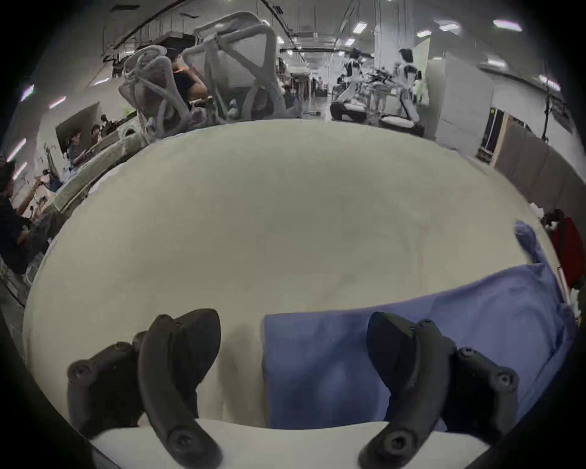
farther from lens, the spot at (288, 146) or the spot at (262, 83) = The spot at (262, 83)
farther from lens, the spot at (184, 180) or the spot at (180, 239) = The spot at (184, 180)
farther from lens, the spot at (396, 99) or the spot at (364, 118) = The spot at (364, 118)
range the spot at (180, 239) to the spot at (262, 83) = 87.8 cm
